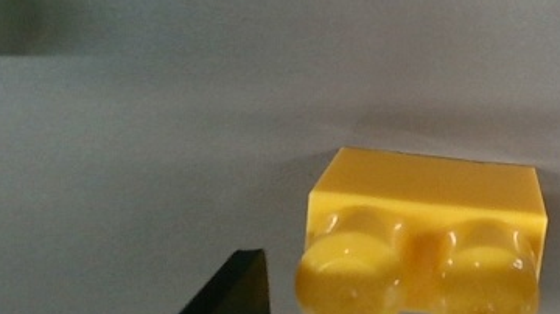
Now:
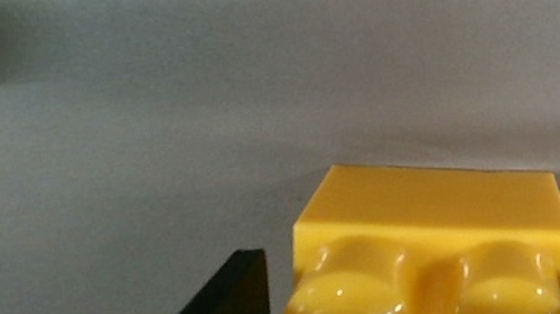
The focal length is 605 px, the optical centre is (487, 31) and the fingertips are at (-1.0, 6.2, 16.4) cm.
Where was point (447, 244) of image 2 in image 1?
[438, 218]
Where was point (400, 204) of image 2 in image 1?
[400, 183]
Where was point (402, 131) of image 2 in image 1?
[404, 121]
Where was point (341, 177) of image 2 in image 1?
[349, 158]
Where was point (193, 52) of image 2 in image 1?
[227, 38]
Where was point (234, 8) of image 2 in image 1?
[266, 3]
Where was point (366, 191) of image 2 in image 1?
[370, 171]
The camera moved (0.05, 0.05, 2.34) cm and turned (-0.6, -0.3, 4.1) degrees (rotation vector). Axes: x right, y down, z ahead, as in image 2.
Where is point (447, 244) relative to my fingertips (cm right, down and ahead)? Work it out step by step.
Same point in image 1: (438, 218)
Lens distortion: small
Without the rotation = (438, 218) rotated by (0.6, 0.3, -4.1) degrees = (455, 214)
Parallax in y = 214 − 244 = -30 px
Pixels from centre = 214 − 31 = 183 px
Depth = (focal length × move down − pixels from centre × move ahead) / parallax = (605 × 0.05 − 183 × 2.34) / (-30) = (30.25 − 428.22) / (-30) = -397.97 / (-30) = 13.3 cm
Right of the camera = (x − centre x) × depth / focal length = (447 − 487) × 13.3 / 605 = -0.9 cm
Down from the camera = (y − centre y) × depth / focal length = (244 − 31) × 13.3 / 605 = 4.7 cm
From the fingertips = (right, down, depth) − fingertips = (-0.9, 4.7, 13.3) − (-1.0, 6.2, 16.4) = (0.1, -1.5, -3.1) cm
Between the fingers? maybe
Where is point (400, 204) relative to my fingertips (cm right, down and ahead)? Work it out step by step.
Same point in image 1: (400, 183)
Lens distortion: small
Without the rotation = (400, 183) rotated by (0.6, 0.3, -4.1) degrees = (414, 182)
Parallax in y = 182 − 204 = -22 px
Pixels from centre = 182 − 31 = 151 px
Depth = (focal length × move down − pixels from centre × move ahead) / parallax = (605 × 0.05 − 151 × 2.34) / (-22) = (30.25 − 353.34) / (-22) = -323.09 / (-22) = 14.7 cm
Right of the camera = (x − centre x) × depth / focal length = (400 − 487) × 14.7 / 605 = -2.1 cm
Down from the camera = (y − centre y) × depth / focal length = (204 − 31) × 14.7 / 605 = 4.2 cm
From the fingertips = (right, down, depth) − fingertips = (-2.1, 4.2, 14.7) − (-1.0, 6.2, 16.4) = (-1.1, -2.0, -1.7) cm
Between the fingers? no
